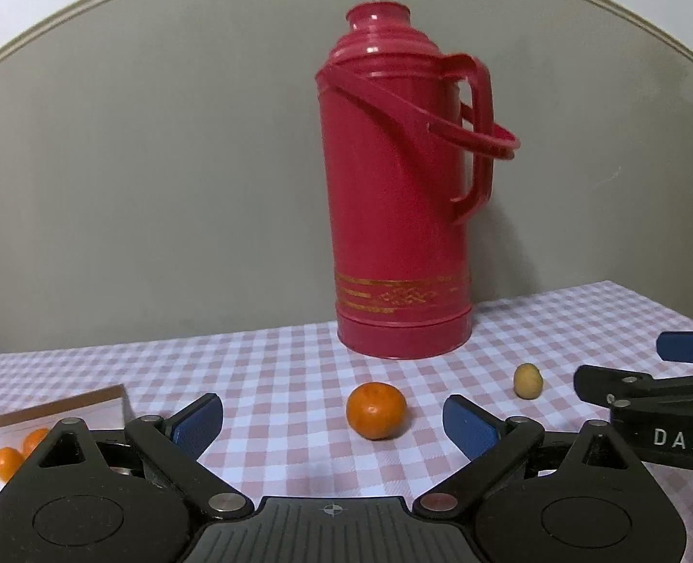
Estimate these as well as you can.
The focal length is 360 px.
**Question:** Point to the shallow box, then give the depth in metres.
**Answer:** (x=44, y=412), 0.20 m

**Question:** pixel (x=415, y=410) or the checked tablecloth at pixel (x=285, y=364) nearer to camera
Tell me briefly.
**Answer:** Pixel (x=415, y=410), by the look of it.

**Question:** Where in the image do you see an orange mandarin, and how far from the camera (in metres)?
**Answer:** (x=376, y=411), 0.22 m

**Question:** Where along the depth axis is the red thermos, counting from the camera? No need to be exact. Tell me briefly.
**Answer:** That's 0.30 m.

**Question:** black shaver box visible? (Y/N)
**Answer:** N

